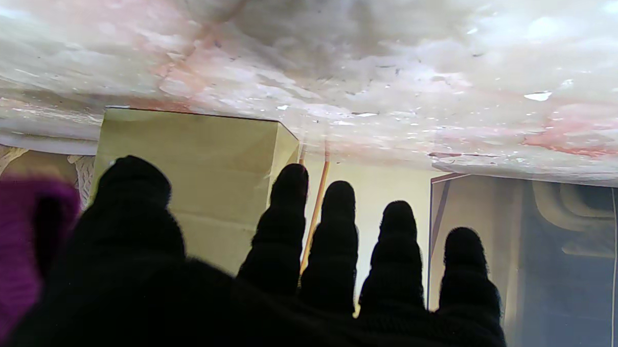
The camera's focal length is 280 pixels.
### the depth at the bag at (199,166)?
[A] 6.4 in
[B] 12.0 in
[B] 12.0 in

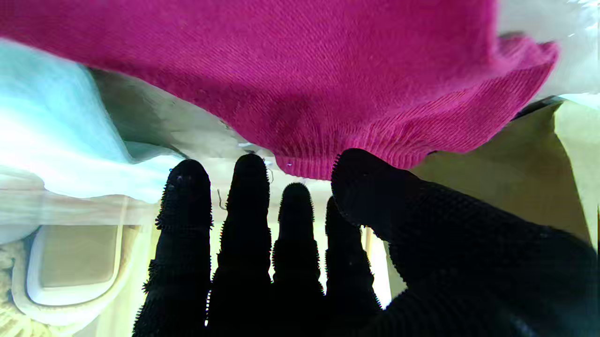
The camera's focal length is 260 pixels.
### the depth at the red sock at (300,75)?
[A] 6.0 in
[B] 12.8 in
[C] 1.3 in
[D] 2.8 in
[D] 2.8 in

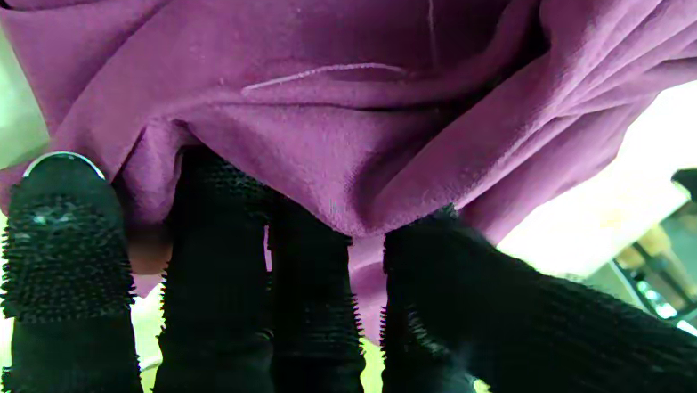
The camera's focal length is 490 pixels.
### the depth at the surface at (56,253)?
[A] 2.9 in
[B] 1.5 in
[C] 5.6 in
[A] 2.9 in

